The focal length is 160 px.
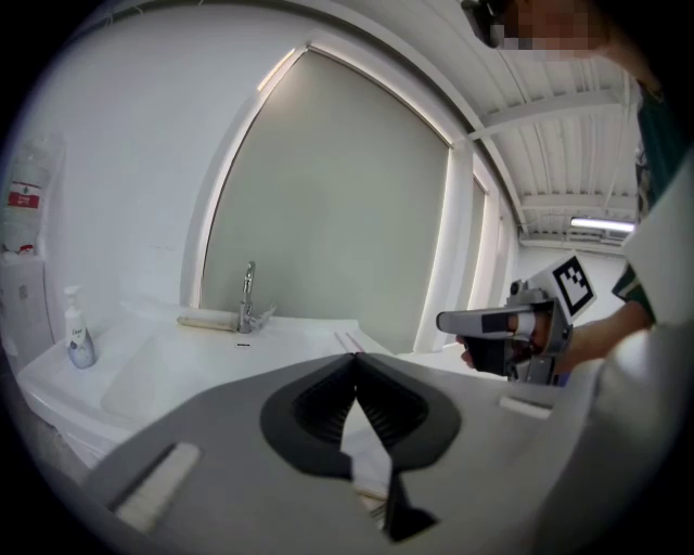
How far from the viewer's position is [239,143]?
1.747 ft

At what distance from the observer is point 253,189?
23.92 inches

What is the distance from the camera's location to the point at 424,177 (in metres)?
1.093

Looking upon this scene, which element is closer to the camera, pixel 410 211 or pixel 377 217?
pixel 377 217

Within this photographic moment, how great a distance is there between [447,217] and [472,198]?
15.34 inches

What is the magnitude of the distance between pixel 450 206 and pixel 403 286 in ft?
2.807

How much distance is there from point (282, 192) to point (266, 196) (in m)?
0.077

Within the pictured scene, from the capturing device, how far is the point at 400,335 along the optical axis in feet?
3.960

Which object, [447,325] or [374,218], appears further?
[374,218]

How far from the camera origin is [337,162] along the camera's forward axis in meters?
0.765

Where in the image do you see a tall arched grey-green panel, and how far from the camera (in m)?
[336,195], 0.794 m

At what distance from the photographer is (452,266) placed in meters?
1.192

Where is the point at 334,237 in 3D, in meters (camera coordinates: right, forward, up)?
(-0.077, 0.825, 0.203)

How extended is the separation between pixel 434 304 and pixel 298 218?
1202mm

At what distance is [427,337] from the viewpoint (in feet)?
4.154

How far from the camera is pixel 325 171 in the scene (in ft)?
2.449

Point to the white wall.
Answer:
(130, 141)

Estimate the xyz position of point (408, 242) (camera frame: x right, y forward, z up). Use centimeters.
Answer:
(41.1, 109.0, 24.5)

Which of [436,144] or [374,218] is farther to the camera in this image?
[436,144]
